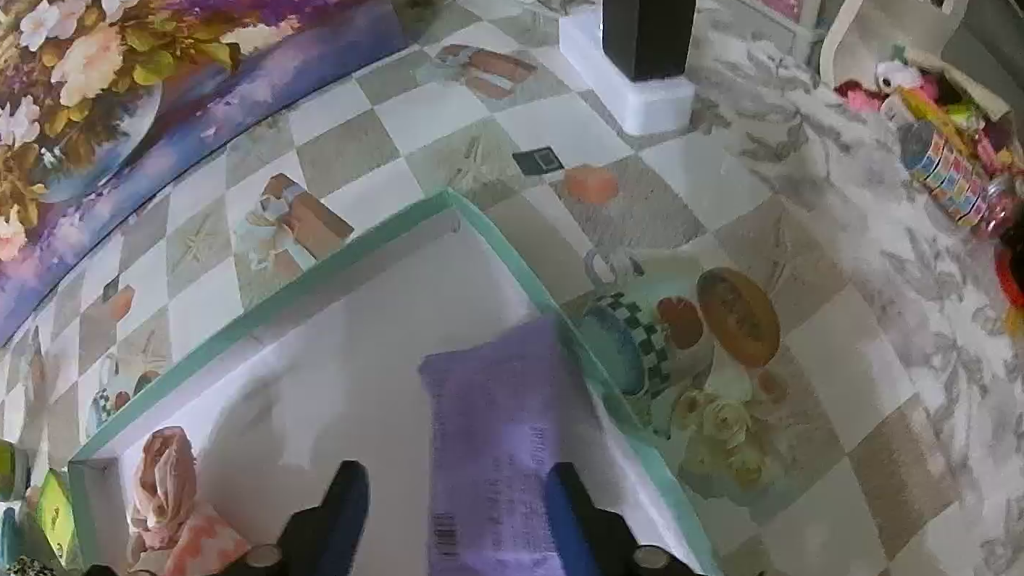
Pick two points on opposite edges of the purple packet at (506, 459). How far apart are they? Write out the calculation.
Physical size ≈ 4.6 cm
Edges: (431, 462), (558, 457)
Size in the image = √((558 − 431)² + (462 − 457)²) = 127 px
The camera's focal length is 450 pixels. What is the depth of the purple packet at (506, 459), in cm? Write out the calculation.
Distance = focal length × physical size / size in the image = 450 × 4.6 / 127 = 16.3 cm
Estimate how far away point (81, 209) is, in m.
0.298
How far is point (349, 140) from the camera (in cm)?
27.3
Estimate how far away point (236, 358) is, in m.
0.219
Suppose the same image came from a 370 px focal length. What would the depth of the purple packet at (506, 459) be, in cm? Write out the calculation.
Distance = focal length × physical size / size in the image = 370 × 4.6 / 127 = 13.4 cm
